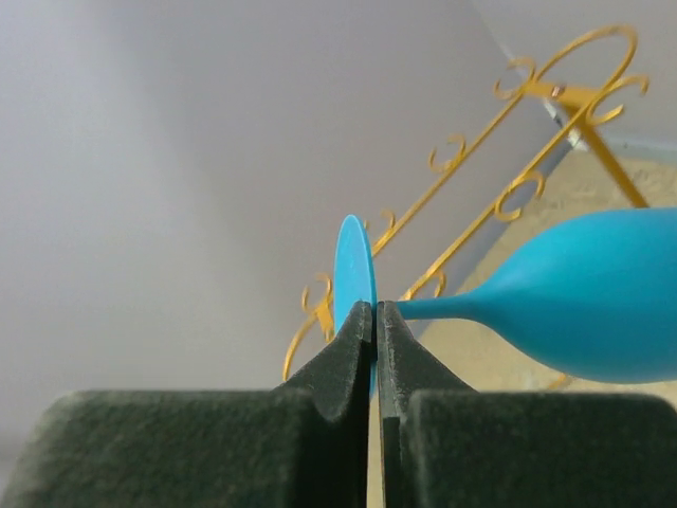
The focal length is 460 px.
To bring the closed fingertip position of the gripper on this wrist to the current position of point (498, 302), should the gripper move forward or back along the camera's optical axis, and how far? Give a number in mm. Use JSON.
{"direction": "forward", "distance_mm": 28}

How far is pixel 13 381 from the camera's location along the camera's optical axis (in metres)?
0.630

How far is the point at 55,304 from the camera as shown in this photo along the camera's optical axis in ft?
2.020

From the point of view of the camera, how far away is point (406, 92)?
2.181 feet

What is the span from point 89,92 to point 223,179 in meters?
0.177

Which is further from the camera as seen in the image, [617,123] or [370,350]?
[617,123]

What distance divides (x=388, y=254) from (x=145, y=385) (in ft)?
1.340

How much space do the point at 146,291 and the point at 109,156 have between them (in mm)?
181

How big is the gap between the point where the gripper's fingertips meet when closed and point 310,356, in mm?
620

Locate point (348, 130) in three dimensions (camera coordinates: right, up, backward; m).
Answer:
(0.016, 0.175, -0.657)

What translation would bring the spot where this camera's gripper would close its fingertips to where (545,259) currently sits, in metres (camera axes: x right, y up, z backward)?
(0.070, 0.015, -0.026)

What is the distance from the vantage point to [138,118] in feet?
1.901

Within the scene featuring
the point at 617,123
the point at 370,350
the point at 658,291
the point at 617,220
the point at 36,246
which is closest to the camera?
the point at 370,350

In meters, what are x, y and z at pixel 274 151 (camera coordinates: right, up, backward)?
(-0.085, 0.139, -0.637)

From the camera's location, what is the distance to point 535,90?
0.310 meters

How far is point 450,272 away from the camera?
77.1cm

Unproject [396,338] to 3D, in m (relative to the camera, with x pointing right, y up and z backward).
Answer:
(0.013, -0.019, -0.105)

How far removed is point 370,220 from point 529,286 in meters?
0.541

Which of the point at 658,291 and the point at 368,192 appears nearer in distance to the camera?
the point at 658,291

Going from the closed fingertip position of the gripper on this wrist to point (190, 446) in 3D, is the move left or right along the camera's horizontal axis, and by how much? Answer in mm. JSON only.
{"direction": "left", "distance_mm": 22}

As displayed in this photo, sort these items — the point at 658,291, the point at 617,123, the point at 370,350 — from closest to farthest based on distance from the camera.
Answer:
the point at 370,350, the point at 658,291, the point at 617,123

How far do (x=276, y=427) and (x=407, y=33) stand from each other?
691mm

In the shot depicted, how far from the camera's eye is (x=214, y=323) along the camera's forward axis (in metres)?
0.686

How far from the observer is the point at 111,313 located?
0.638 metres

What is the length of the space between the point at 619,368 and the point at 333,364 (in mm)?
133

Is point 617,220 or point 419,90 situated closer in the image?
point 617,220

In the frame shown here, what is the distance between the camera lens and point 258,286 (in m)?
0.688
